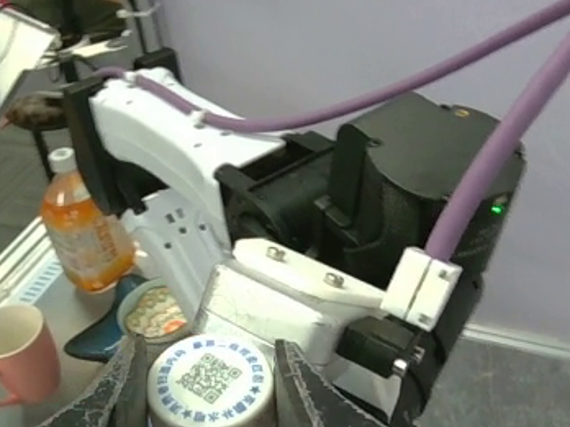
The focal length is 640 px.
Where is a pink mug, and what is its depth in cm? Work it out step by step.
Location: (13, 342)
Endpoints: (16, 305), (16, 403)
Apparent span = 403 - 305 = 98 px
True span ≈ 11.4 cm
Depth = focal length · true span / apparent span = 640 · 11.4 / 98 = 74.4 cm
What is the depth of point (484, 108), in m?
0.636
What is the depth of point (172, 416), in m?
0.124
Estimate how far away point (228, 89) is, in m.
0.756
